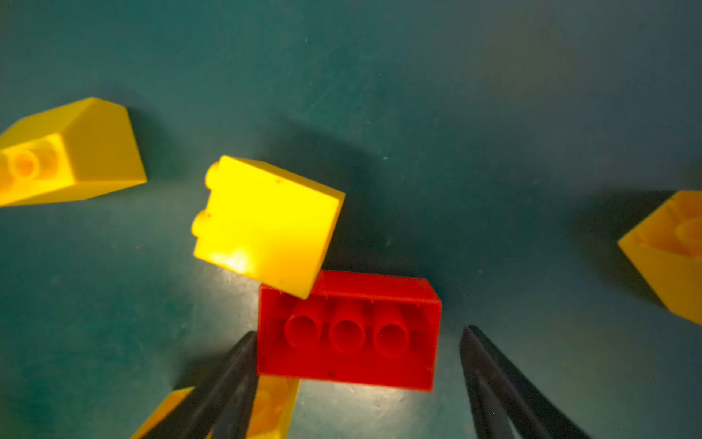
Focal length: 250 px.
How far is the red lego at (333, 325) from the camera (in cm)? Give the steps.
True size: about 6.2 cm
Edge pixels: (259, 318), (437, 336)
Size in pixels = sqrt((437 - 259)^2 + (336 - 318)^2) = 179 px
Distance from the camera = focal length * true size / size in pixels = 250 * 6.2 / 179 = 8.7 cm
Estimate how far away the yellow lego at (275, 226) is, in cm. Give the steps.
True size: about 4.0 cm
Edge pixels: (208, 201), (327, 247)
Size in pixels = sqrt((327 - 208)^2 + (247 - 201)^2) = 128 px
Distance from the camera = focal length * true size / size in pixels = 250 * 4.0 / 128 = 7.8 cm
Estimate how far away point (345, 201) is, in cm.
10.8
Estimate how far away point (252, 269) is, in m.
0.078
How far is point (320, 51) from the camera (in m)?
0.103
